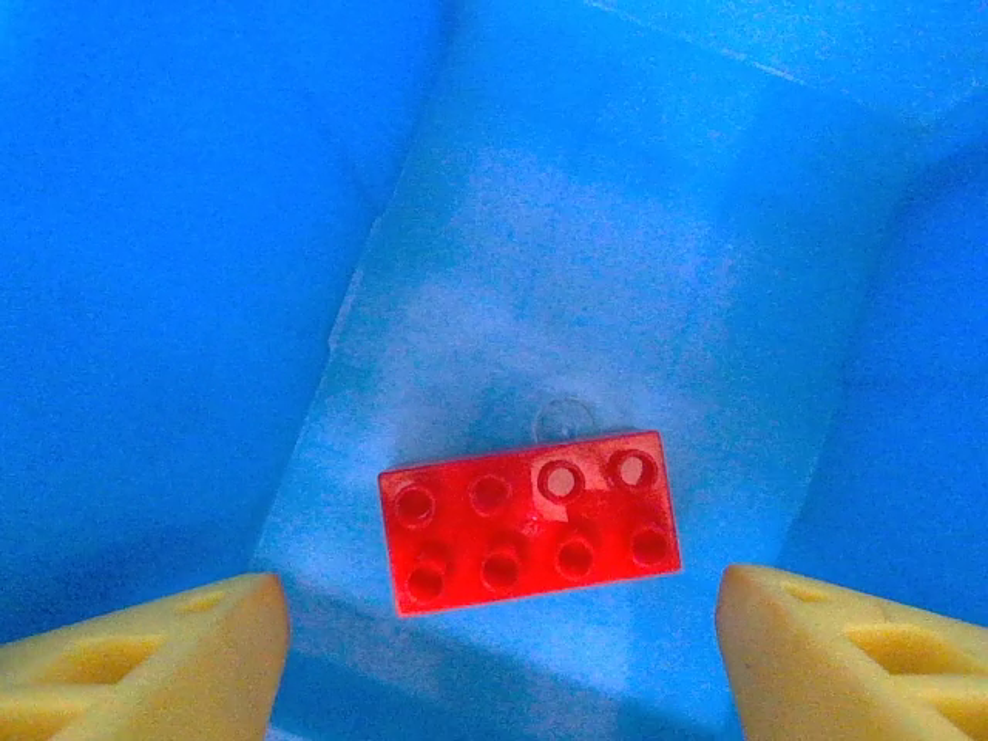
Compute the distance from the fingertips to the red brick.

approximately 40 millimeters

